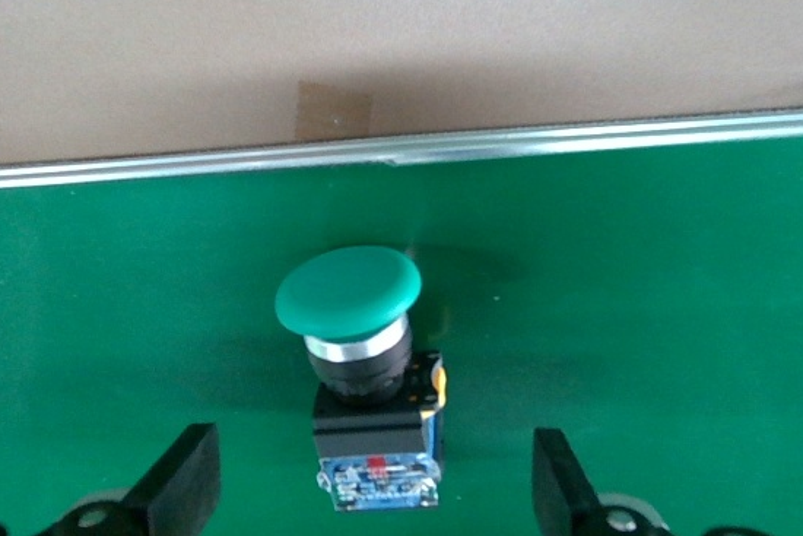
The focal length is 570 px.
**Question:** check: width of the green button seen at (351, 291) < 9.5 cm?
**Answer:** Yes

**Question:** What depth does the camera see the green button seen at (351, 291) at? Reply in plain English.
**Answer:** Roughly 14.8 cm from the viewpoint.

